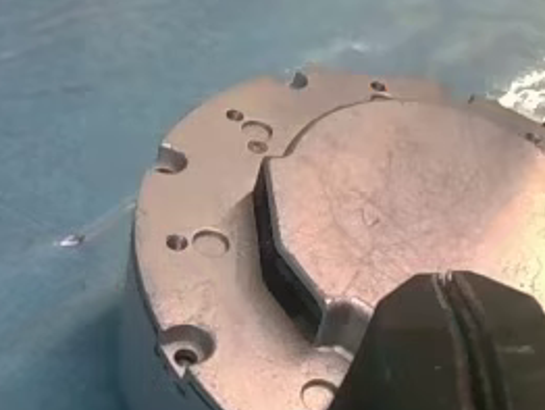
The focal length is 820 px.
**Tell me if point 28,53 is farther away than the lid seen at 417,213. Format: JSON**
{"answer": true}

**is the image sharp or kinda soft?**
It's fairly soft and a bit blurry, with fine detail smeared.

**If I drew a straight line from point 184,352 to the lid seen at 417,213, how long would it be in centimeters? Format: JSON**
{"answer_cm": 4.1}

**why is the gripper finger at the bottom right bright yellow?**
It isn't yellow, it's black.

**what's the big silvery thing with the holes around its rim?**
It looks like a round machined metal part with a raised plate on top.

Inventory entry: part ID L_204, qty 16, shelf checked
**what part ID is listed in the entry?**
L_204

